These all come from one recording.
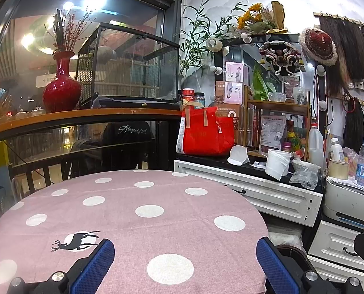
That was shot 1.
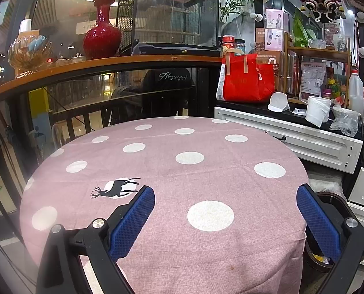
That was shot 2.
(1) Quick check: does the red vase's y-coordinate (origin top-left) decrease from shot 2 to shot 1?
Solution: no
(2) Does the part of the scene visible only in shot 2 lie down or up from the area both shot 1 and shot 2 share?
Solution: down
